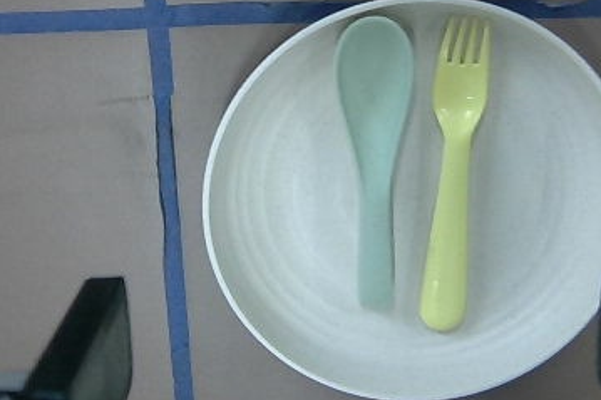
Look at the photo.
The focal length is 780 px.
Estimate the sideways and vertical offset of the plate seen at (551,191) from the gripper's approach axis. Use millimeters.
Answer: right: 104 millimeters; down: 50 millimeters
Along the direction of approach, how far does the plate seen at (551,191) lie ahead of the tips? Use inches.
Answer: 8.8 inches
